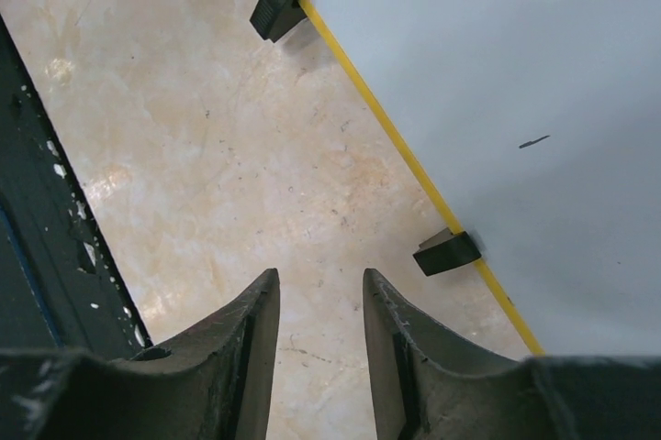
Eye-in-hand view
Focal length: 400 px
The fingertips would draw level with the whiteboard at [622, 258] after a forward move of 2.7 centimetres.
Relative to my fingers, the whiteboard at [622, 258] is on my right.
